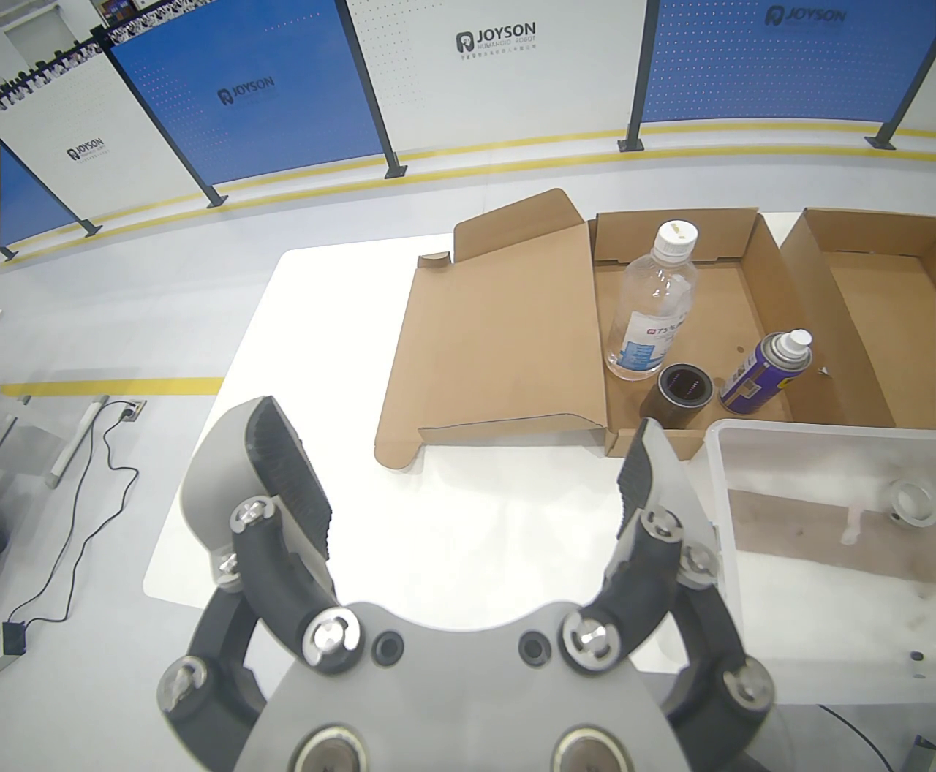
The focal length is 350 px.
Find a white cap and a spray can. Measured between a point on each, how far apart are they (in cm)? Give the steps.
White cap: pixel (677, 237), depth: about 27.2 cm
Spray can: pixel (784, 354), depth: about 29.5 cm
Gap across the image: about 14.5 cm
Depth gap = 29.5 - 27.2 = 2.3 cm
Total distance = sqrt(gap across the image^2 + depth gap^2) = sqrt(14.5^2 + 2.3^2) = 14.7 cm
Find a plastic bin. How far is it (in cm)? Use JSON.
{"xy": [804, 636], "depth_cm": 27.6}
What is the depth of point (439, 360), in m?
0.463
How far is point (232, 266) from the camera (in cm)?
208.1
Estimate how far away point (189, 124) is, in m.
2.133
